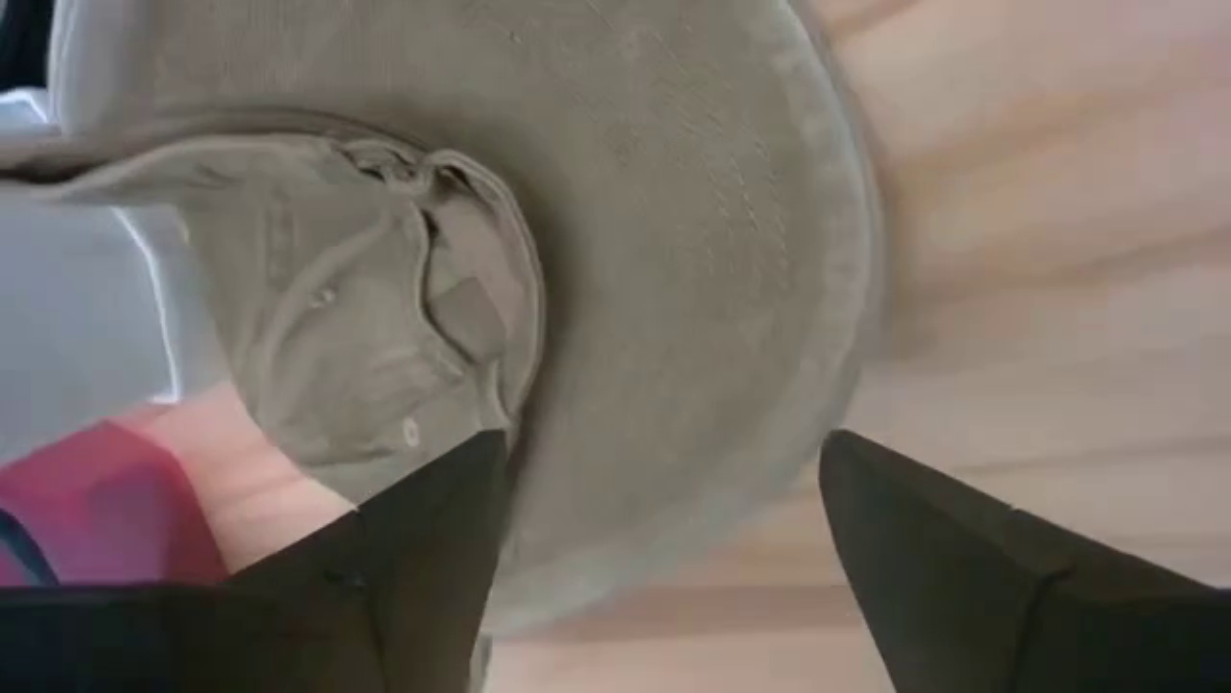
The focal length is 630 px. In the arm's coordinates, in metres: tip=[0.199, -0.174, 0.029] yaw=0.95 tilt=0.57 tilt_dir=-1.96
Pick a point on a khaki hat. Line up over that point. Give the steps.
Khaki hat: at (524, 201)
Spot straight below the gripper: (708, 412)
Gap right in the image ≈ -0.048 m
Gap up in the image ≈ 0.033 m
Image right, in the arm's axes = (cos(yaw), sin(yaw)) = (cos(0.95), sin(0.95)) = (0.582, 0.813)
Image up, in the arm's axes = (-sin(yaw), cos(yaw)) = (-0.813, 0.582)
Move = gap right · image right + gap up · image up = -0.048 · (0.582, 0.813) + 0.033 · (-0.813, 0.582) = (-0.055, -0.020) m
Goal = tip + move = (0.199, -0.174) + (-0.055, -0.020) = (0.144, -0.194) m
Distance to move = √((-0.055)² + (-0.020)²) = 0.059 m
Lined up already (within 0.02 m)? 0.059 ≥ 0.02, so no
